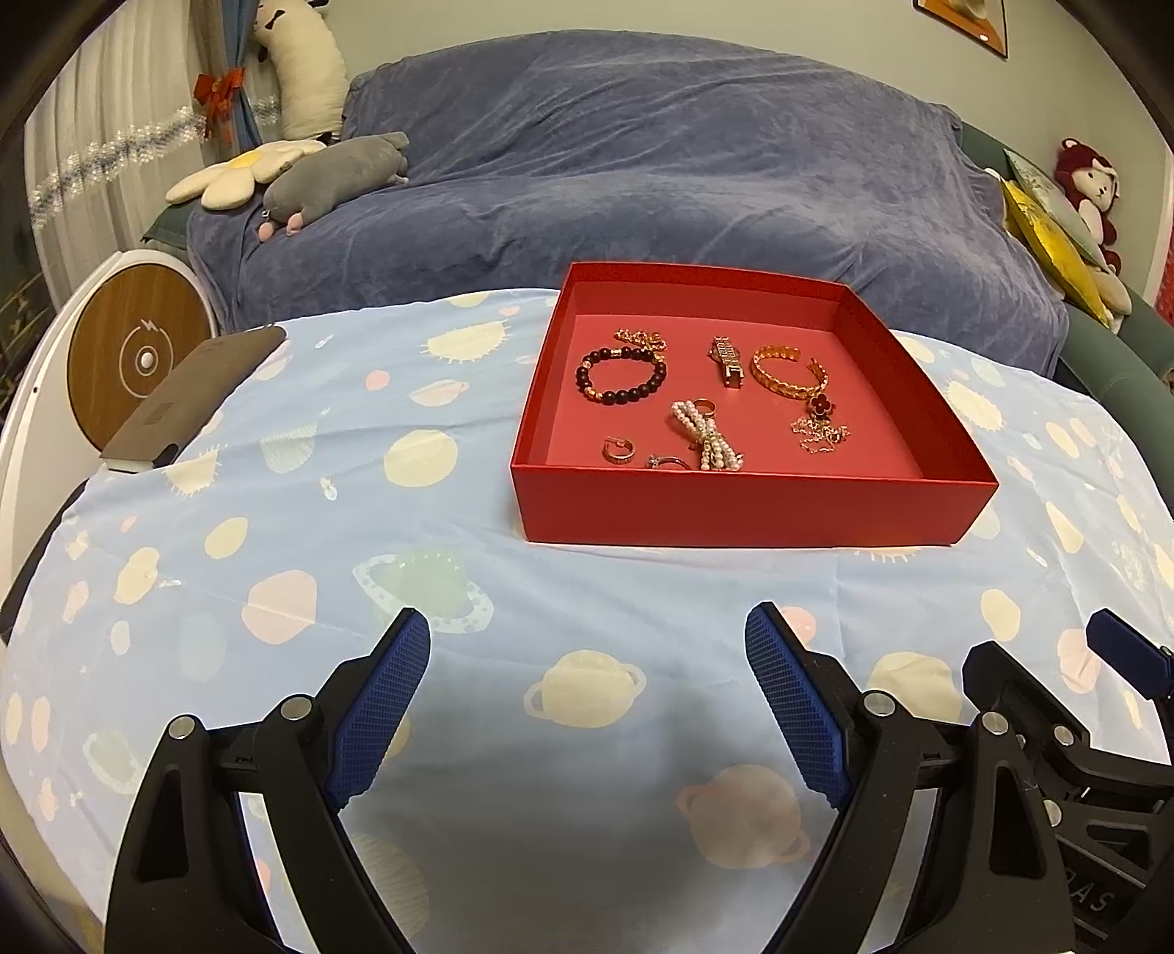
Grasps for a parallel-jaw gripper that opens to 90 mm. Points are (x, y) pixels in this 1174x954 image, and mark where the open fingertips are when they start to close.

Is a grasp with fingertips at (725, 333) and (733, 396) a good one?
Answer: Yes

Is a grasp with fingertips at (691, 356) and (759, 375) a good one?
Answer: No

